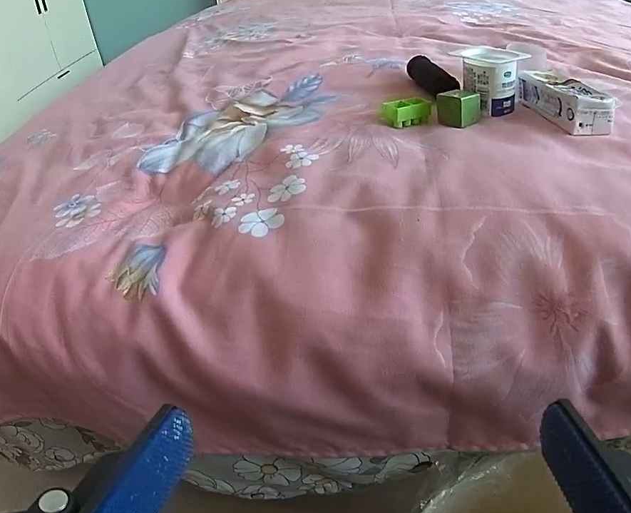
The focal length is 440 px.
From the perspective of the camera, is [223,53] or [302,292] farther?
[223,53]

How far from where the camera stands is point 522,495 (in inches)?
16.86

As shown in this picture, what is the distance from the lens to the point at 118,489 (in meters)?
0.075

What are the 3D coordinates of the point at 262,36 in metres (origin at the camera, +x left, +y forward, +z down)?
(0.134, 0.921, -0.509)

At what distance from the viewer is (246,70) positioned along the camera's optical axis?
65.7cm

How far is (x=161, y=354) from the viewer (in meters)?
0.277

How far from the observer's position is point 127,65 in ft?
3.386

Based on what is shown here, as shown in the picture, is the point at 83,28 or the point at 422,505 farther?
the point at 83,28

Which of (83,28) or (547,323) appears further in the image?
(83,28)

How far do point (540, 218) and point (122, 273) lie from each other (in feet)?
0.969

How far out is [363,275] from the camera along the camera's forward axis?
0.875ft

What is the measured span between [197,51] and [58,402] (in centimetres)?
87.3

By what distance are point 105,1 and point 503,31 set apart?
248.2 centimetres

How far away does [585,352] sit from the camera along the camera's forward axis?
0.234m

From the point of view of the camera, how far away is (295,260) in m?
0.280

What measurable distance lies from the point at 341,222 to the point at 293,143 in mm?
129

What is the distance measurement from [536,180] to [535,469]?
1.022 ft

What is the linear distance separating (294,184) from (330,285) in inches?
3.94

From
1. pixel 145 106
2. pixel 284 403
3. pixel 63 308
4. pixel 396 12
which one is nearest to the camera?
pixel 284 403

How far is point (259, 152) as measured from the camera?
1.269 feet

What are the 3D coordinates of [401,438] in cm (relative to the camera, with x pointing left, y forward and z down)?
(-5.9, 28.6, 12.9)

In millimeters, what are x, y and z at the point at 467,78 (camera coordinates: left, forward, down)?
(-143, 383, -177)

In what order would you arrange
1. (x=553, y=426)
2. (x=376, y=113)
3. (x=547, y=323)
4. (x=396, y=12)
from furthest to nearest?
(x=396, y=12)
(x=376, y=113)
(x=547, y=323)
(x=553, y=426)
